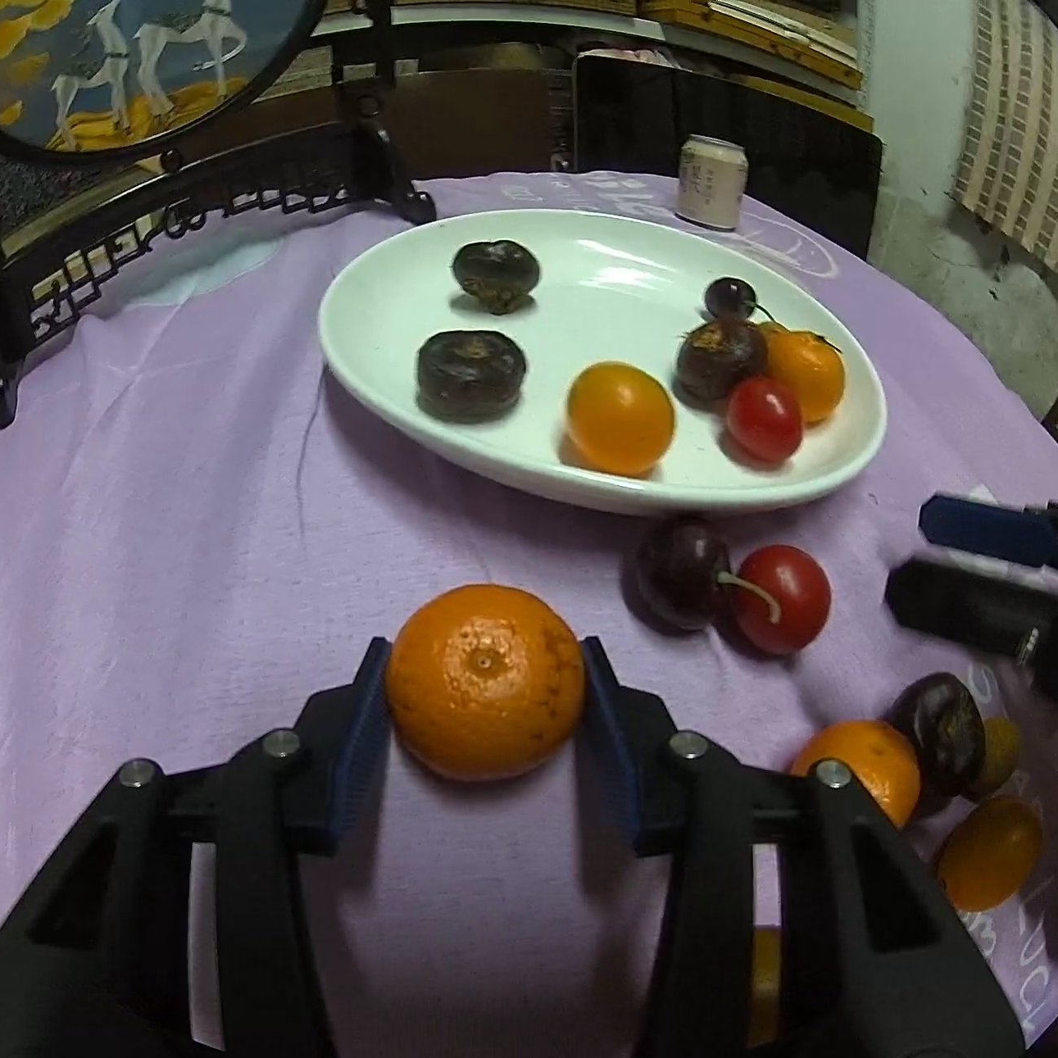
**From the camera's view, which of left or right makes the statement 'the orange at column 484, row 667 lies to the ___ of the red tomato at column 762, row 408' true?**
left

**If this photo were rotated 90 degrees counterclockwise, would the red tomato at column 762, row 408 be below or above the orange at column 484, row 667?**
above

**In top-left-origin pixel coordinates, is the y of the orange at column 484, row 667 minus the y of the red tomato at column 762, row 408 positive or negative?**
positive

